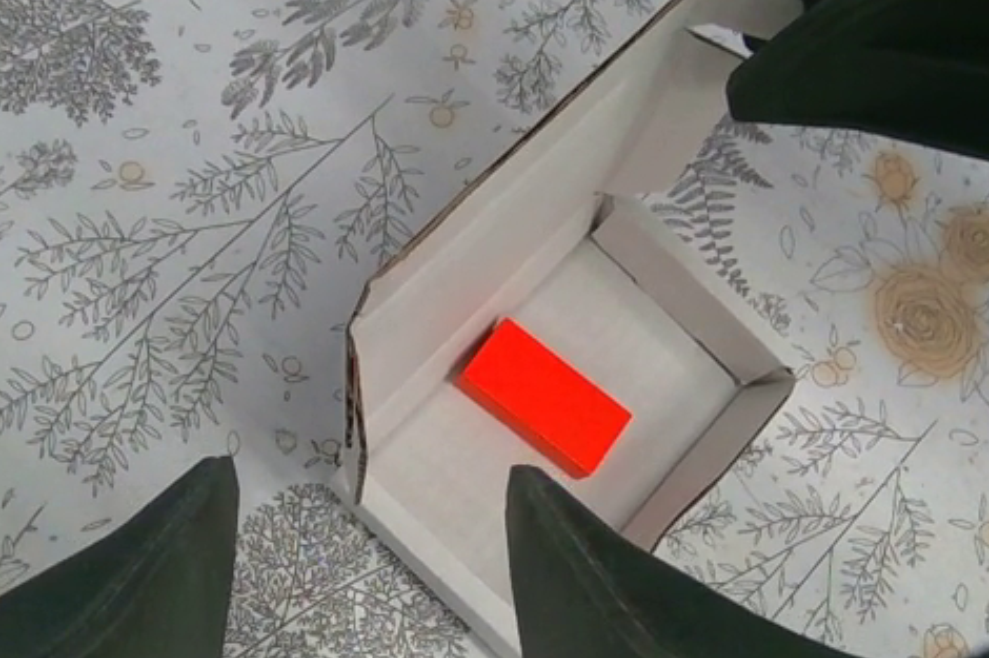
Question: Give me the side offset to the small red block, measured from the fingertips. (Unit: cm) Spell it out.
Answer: four centimetres right

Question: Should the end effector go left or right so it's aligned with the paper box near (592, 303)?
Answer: right

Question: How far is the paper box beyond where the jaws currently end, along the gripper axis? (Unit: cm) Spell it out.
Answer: thirteen centimetres

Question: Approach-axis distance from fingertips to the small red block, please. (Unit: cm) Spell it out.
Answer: nine centimetres

